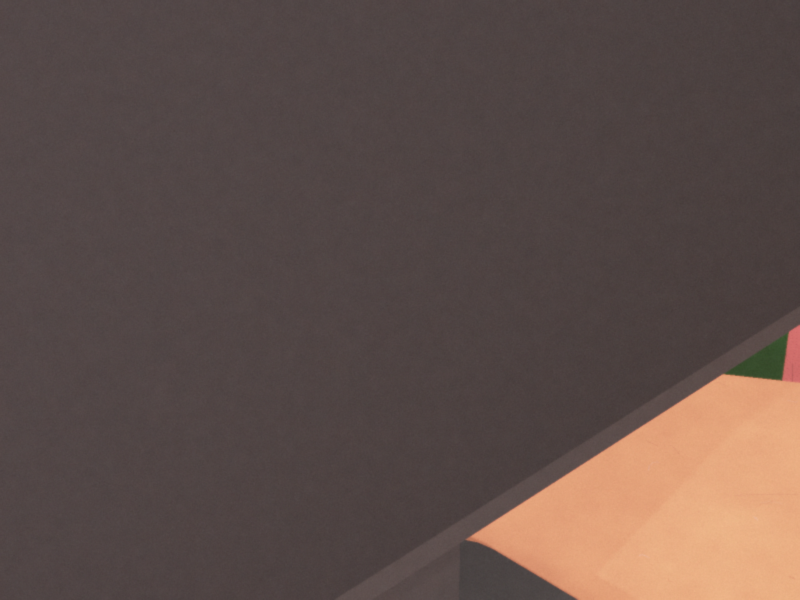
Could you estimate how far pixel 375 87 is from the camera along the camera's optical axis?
47.9 centimetres

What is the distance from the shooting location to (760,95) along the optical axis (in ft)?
2.091

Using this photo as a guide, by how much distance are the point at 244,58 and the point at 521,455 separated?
0.224m

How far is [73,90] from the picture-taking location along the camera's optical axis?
15.83 inches

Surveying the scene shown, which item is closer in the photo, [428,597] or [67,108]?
[67,108]

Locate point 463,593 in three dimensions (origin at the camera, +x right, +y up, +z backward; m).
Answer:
(0.027, -0.126, -0.711)

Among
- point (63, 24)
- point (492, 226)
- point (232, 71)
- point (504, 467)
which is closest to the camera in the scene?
point (63, 24)

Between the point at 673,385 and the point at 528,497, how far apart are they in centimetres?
8.8

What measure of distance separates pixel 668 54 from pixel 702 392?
0.322 metres

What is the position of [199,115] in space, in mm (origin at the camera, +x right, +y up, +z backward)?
(-53, 48, -434)

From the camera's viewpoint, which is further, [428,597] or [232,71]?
[428,597]

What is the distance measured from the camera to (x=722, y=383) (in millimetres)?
874

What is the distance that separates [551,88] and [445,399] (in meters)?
0.110

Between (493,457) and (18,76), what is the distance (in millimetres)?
262

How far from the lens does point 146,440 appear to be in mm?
463

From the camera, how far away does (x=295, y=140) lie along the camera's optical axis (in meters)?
0.463

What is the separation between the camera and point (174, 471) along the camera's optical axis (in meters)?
0.476

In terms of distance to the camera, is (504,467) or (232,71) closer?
(232,71)

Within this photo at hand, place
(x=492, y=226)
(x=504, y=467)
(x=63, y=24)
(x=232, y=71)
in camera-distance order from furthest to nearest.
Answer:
(x=504, y=467) > (x=492, y=226) > (x=232, y=71) > (x=63, y=24)

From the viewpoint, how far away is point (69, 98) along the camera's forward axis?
1.319 feet

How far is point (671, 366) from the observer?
663mm

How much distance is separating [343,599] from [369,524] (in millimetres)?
28

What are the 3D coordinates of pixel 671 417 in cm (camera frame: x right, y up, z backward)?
(13.9, -6.0, -84.6)
